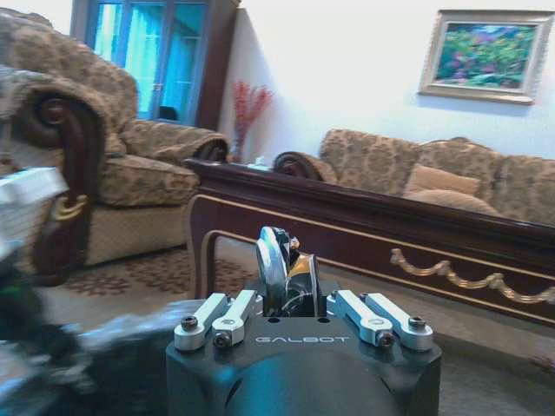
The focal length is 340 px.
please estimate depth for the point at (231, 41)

About 3332 millimetres.

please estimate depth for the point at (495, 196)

About 2340 millimetres.

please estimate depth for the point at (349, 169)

About 2666 millimetres.

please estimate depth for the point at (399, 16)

About 2829 millimetres.

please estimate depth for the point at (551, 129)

About 2486 millimetres.

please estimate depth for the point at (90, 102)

About 1093 millimetres.

